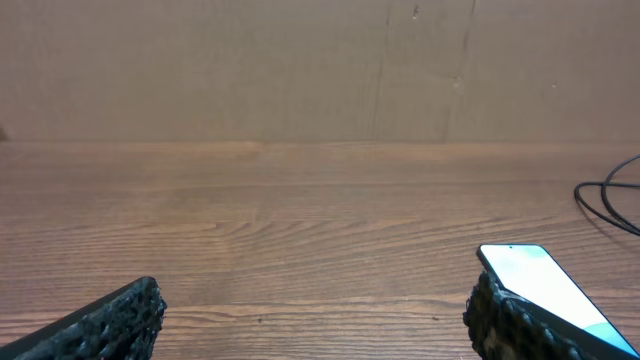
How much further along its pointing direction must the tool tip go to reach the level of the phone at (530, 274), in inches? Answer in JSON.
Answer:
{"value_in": 7.2}
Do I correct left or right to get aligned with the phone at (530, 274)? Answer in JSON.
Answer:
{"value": "right"}
